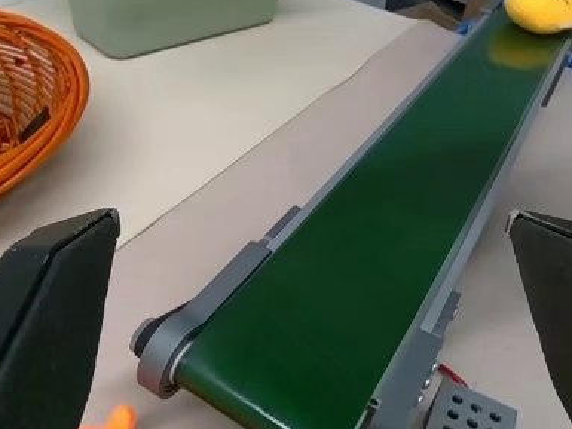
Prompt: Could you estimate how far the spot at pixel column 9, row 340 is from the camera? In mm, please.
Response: 62 mm

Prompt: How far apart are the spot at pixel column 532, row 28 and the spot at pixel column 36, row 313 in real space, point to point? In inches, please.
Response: 25.5 in

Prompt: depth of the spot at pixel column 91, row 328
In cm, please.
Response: 8.8 cm

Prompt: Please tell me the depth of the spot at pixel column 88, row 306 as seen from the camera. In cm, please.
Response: 8.6 cm

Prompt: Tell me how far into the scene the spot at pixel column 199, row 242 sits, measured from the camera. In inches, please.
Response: 15.7 in

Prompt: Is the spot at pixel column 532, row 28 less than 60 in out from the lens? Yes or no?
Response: yes

